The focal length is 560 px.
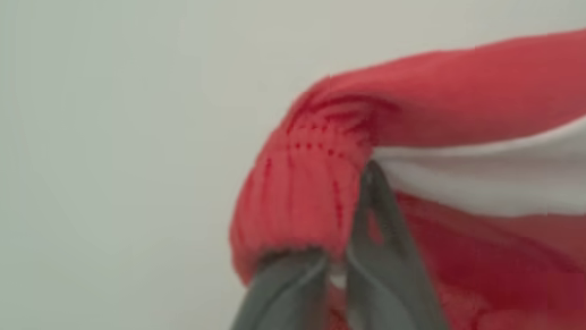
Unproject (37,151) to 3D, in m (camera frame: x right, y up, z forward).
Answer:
(-0.123, 0.006, 0.273)

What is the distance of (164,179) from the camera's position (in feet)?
0.985

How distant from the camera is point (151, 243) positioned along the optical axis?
0.300m

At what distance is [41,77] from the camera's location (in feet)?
0.890

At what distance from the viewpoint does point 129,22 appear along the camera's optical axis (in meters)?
0.292

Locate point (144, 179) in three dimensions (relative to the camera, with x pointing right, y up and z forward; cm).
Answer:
(-7.8, -0.8, 29.6)

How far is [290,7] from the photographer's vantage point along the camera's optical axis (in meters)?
0.364

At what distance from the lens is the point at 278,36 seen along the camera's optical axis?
1.145 ft

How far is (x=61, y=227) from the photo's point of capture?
0.280 meters

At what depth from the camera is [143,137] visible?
29.4 centimetres

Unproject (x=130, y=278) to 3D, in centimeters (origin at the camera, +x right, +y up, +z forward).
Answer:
(-8.5, -6.0, 29.6)

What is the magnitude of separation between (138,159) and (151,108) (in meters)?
0.028

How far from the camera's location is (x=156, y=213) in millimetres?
299

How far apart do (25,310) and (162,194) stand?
86mm
